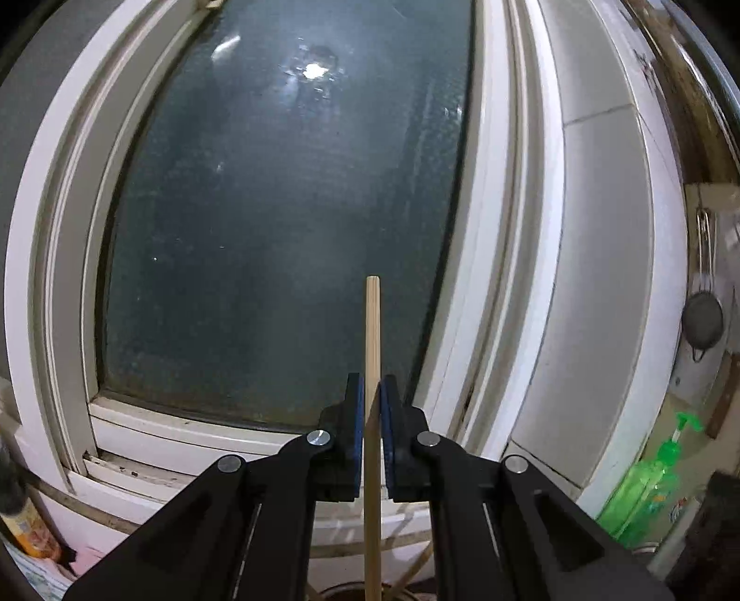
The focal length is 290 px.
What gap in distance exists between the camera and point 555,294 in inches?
8.78

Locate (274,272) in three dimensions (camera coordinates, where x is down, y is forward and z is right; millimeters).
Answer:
(-24, 229, -79)

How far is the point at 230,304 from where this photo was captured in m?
0.220

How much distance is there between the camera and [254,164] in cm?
21.0

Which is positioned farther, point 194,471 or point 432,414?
point 432,414

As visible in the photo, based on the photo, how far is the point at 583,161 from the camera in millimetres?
196

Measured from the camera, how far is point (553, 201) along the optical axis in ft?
0.712

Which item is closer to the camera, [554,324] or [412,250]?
[554,324]

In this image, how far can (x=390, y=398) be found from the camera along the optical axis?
0.100 m

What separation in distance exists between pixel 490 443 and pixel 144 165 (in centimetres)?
40.4

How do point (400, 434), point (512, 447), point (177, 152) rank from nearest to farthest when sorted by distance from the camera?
point (400, 434), point (177, 152), point (512, 447)

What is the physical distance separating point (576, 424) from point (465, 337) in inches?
5.41

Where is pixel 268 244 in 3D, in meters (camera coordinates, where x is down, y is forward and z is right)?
(-0.047, 0.225, -0.084)

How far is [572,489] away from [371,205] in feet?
0.993

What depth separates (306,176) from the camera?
227mm

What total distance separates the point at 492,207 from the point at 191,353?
315 mm

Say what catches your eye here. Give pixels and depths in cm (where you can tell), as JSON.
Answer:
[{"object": "utensil holder", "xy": [337, 593]}, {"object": "pale wooden chopstick", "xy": [373, 333], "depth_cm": 13.8}, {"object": "hanging strainer", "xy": [703, 319]}, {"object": "dark bottle", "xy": [19, 515]}, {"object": "frosted window", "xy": [286, 206]}, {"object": "green soap bottle", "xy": [650, 487]}]

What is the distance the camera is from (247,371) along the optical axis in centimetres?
23.1
